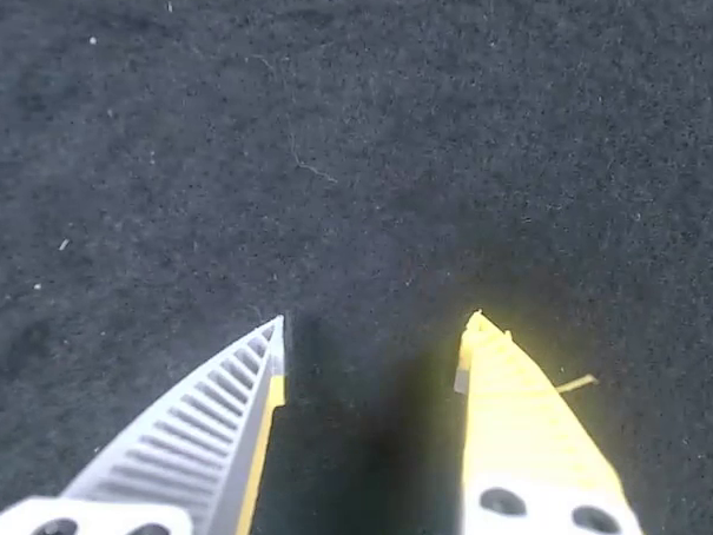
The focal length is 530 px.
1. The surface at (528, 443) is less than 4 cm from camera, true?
no
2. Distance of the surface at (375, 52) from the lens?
~14.2 cm
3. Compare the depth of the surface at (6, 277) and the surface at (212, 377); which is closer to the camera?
the surface at (212, 377)
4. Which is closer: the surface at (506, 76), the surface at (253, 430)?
the surface at (253, 430)
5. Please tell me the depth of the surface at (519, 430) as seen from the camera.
~9.0 cm
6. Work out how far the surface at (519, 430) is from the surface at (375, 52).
~10.2 cm
